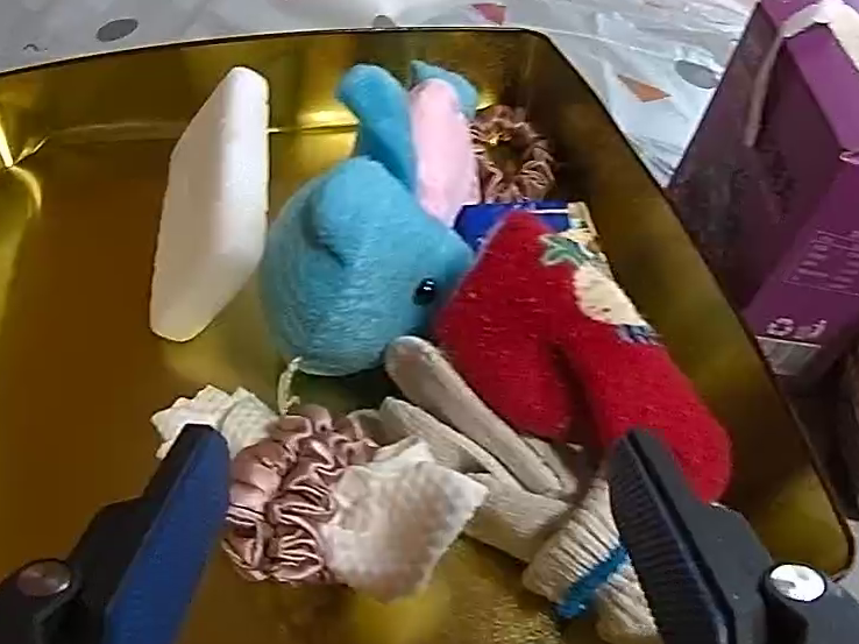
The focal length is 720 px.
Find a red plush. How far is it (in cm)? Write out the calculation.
Pixel: (541, 333)
Endpoints: (529, 432), (648, 326)
Size in the image = √((648 − 529)² + (432 − 326)²) = 159 px
Actual size ≈ 4.2 cm
Depth = focal length × actual size / size in the image = 720 × 4.2 / 159 = 19.0 cm
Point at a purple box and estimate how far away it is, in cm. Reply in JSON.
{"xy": [807, 223], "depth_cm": 19.8}
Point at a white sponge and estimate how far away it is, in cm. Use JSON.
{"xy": [212, 227], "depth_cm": 22.3}
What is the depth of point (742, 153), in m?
0.246
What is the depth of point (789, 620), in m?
0.066
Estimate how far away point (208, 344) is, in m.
0.250
